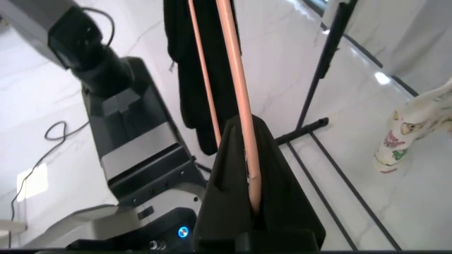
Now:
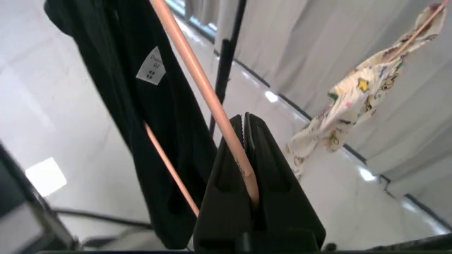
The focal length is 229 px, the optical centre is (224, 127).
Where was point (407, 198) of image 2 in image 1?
out of view
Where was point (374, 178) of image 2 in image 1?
out of view
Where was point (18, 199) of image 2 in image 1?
[161, 117]
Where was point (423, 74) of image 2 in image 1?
out of view
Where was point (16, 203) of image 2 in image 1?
[160, 120]
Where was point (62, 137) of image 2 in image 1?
[175, 95]
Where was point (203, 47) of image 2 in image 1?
[309, 20]
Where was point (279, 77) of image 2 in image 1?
[397, 56]
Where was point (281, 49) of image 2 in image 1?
[408, 21]
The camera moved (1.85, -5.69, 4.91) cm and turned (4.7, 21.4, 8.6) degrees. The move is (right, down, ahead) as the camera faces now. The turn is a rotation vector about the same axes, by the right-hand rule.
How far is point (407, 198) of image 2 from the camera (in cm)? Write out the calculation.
Same point in image 1: out of view, so can't triangulate
Depth by eye ≈ 131.8 cm
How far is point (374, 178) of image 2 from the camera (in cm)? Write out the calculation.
Same point in image 1: out of view, so can't triangulate
Depth by eye ≈ 137.7 cm
